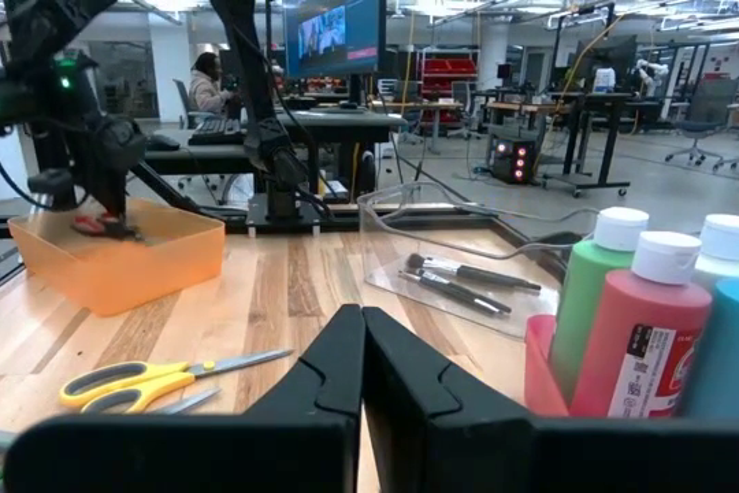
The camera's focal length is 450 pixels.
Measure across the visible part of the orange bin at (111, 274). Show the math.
True span ≈ 25.5 cm
Edge pixels: (32, 271), (223, 241)
Apparent span = sqrt((223 - 32)^2 + (271 - 241)^2) = 193 px
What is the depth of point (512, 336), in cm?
45.4
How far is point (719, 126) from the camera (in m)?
4.40
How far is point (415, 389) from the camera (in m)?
0.07
